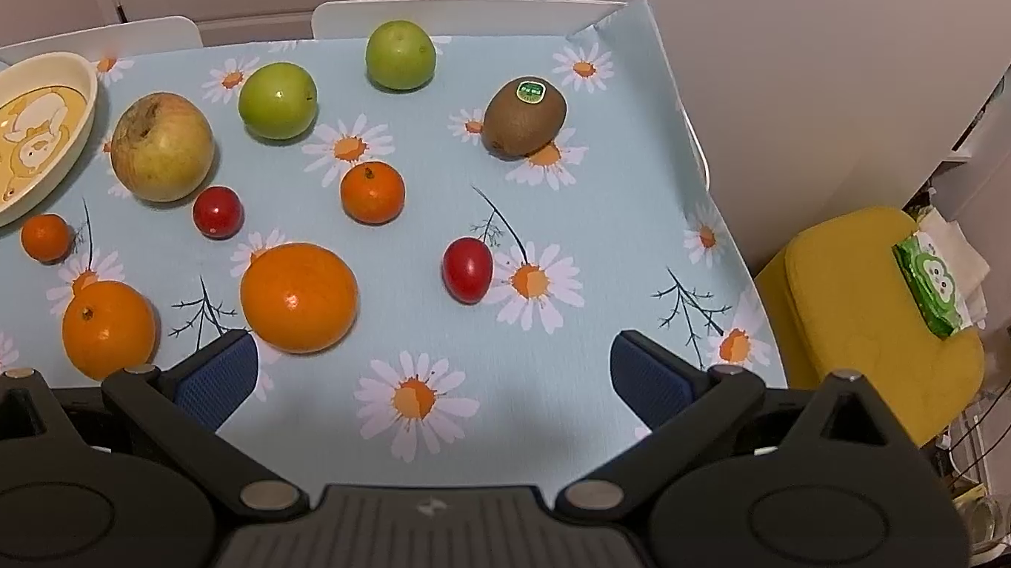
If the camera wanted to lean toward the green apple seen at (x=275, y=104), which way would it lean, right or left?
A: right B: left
B: left
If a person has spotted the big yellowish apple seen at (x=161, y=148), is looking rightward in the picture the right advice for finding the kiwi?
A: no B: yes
B: yes
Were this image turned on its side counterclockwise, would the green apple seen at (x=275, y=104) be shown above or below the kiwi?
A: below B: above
A: below
